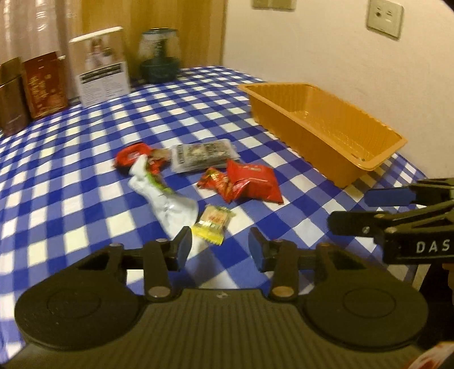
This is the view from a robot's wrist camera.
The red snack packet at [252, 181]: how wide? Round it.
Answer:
4 cm
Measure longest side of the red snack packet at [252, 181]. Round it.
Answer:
6 cm
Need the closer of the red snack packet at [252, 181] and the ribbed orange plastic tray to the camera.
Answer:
the red snack packet
